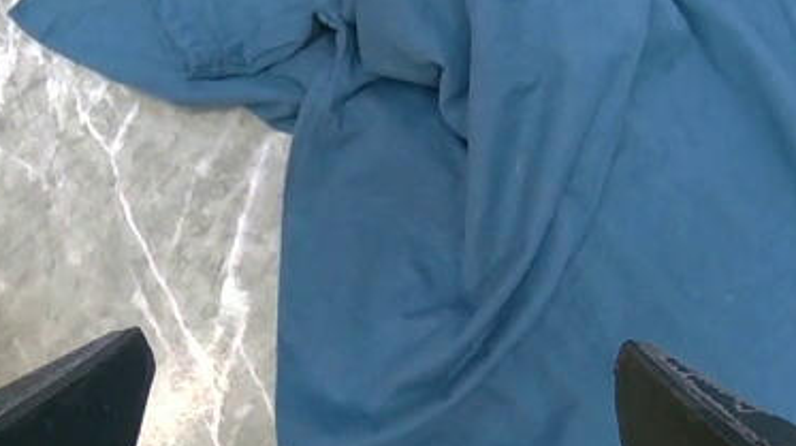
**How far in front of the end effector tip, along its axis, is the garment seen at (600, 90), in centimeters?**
Around 21.6 cm to go.

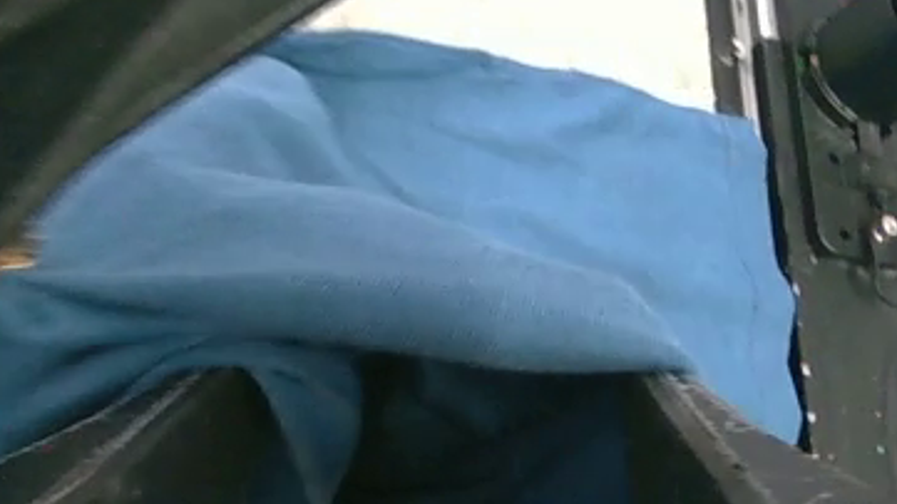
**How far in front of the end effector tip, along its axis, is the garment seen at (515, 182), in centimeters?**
Around 19.1 cm to go.

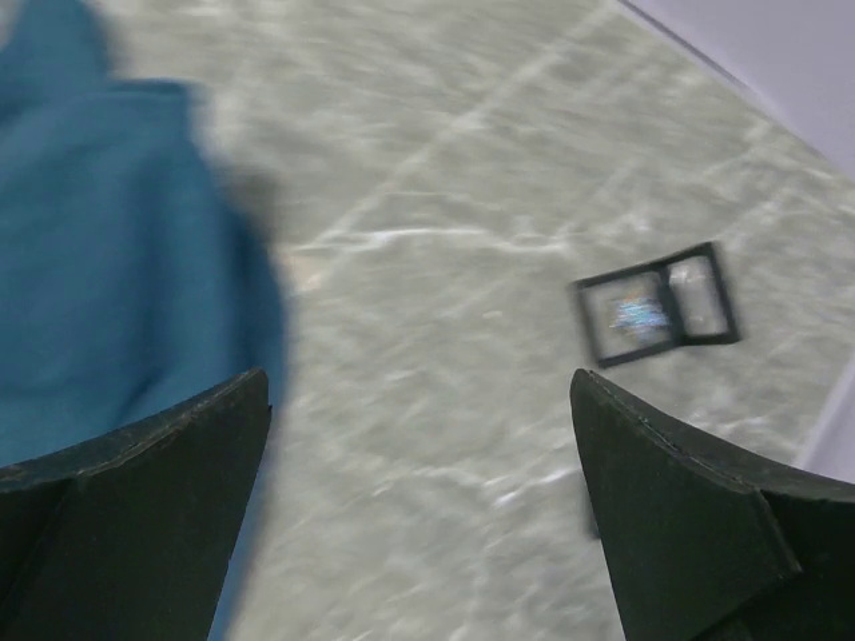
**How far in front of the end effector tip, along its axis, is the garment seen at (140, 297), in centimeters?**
Around 13.3 cm to go.

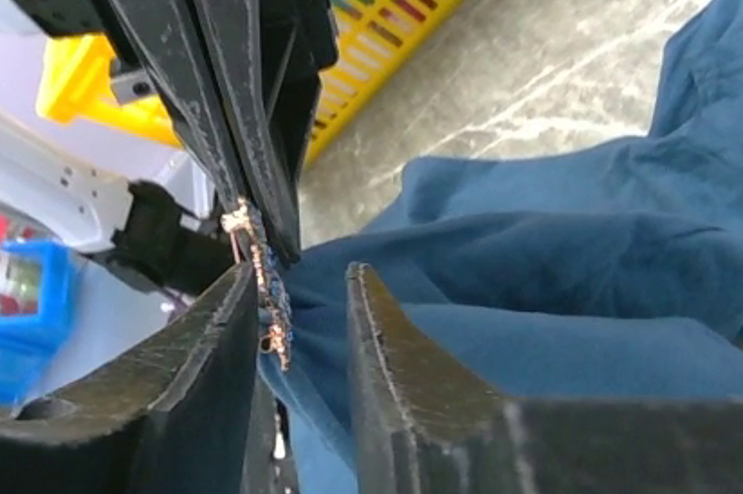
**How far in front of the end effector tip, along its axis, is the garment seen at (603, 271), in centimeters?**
Around 7.6 cm to go.

